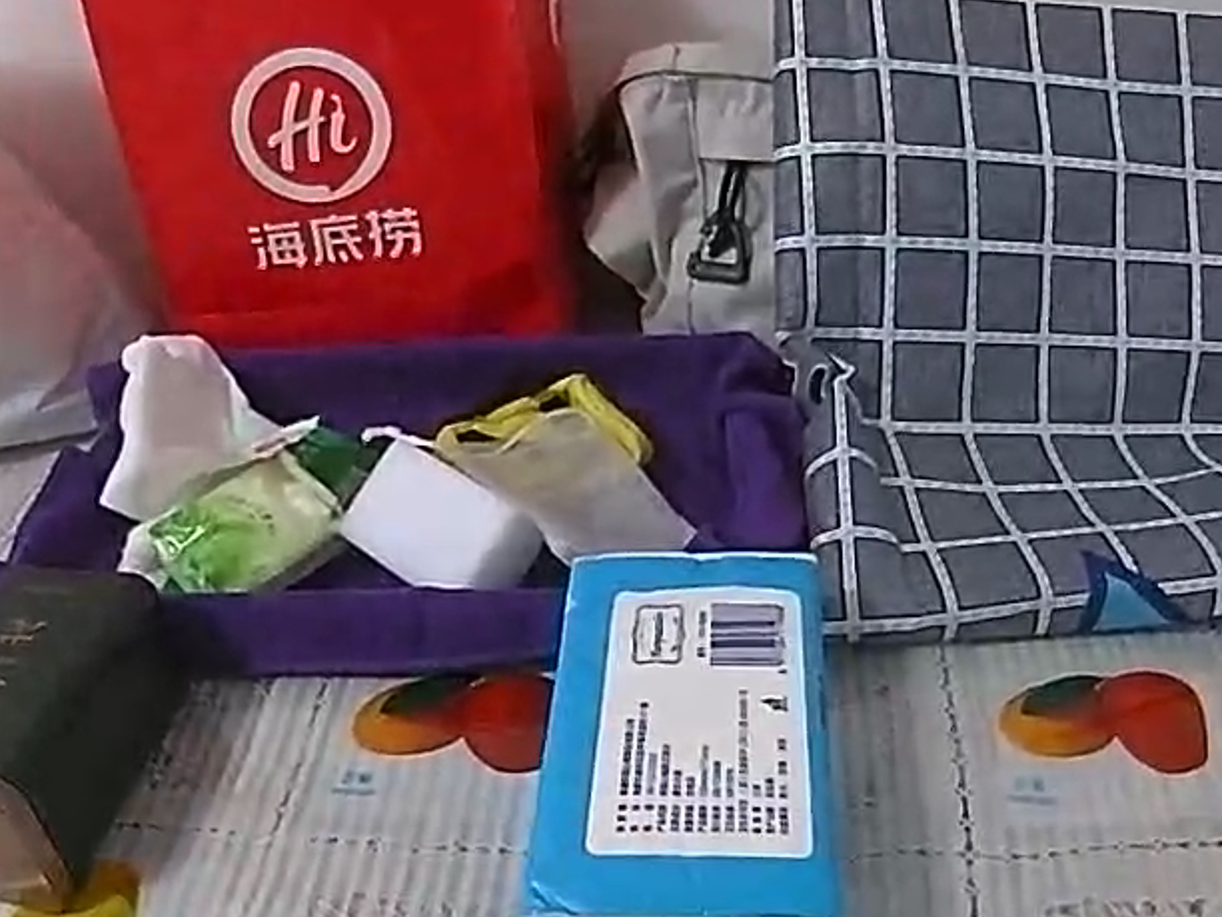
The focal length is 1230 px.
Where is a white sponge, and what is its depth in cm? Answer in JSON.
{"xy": [442, 510], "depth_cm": 49.8}
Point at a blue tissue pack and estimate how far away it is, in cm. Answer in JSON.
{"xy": [699, 764], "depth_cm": 36.5}
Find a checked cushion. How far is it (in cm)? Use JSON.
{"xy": [1051, 260], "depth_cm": 53.4}
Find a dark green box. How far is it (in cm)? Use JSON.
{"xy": [24, 732], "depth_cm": 39.3}
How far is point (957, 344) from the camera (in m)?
0.544
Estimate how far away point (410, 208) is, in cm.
60.7
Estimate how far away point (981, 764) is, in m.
0.428
